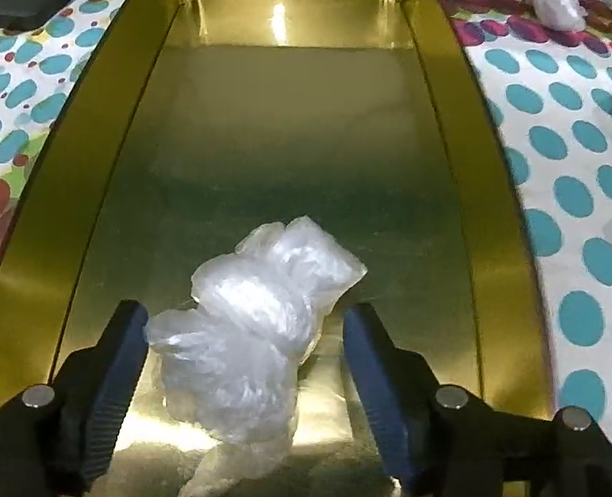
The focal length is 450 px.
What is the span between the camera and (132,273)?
161mm

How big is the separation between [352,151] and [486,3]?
0.19m

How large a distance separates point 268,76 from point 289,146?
0.167 ft

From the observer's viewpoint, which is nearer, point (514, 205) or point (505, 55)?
point (514, 205)

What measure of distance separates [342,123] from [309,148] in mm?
22

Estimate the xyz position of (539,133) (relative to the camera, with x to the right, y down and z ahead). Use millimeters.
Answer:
(124, -55, 204)

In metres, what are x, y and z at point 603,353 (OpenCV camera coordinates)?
(0.122, 0.046, 0.148)

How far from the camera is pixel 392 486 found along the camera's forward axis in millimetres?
127

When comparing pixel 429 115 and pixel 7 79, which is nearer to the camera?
pixel 429 115

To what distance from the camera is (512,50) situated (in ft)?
0.79

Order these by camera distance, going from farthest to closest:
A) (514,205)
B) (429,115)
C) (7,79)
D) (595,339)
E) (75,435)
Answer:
(7,79) → (429,115) → (595,339) → (514,205) → (75,435)

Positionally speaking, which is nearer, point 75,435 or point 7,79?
point 75,435

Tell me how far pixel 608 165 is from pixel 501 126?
0.219 ft

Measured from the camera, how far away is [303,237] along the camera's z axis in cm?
14.1

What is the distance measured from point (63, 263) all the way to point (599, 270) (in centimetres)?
22.0

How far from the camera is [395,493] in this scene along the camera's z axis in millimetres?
126

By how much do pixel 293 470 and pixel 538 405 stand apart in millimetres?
76

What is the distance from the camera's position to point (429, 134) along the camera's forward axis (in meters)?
0.20

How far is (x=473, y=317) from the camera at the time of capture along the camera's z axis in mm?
154

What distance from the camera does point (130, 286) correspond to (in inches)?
6.25

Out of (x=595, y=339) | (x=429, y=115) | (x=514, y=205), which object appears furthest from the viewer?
(x=429, y=115)

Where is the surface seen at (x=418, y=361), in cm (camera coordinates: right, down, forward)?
(2.6, 2.6, 9.8)

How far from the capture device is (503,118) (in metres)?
0.21
